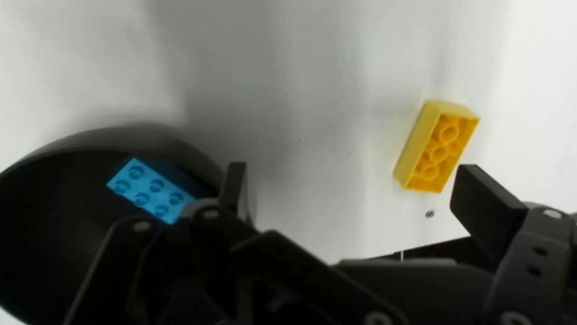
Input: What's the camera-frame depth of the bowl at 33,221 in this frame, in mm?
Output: about 250 millimetres
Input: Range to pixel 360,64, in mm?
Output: about 251 millimetres
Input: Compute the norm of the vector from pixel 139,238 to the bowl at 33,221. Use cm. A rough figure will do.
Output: about 20 centimetres
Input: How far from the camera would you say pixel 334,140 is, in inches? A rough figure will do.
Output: about 11 inches
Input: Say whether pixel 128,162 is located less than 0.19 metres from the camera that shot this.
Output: no
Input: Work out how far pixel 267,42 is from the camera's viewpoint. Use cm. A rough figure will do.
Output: about 23 centimetres
